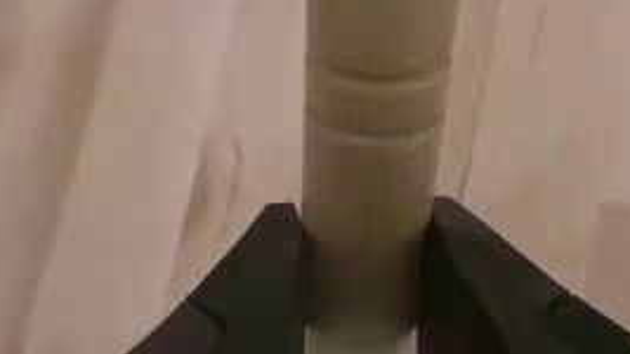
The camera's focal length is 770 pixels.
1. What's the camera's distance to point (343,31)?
about 8.1 cm
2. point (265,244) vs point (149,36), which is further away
point (149,36)
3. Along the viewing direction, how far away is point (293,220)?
about 9.7 cm
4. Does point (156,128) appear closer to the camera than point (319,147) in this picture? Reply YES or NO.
NO
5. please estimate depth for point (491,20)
about 27.0 cm
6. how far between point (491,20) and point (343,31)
about 20.2 cm
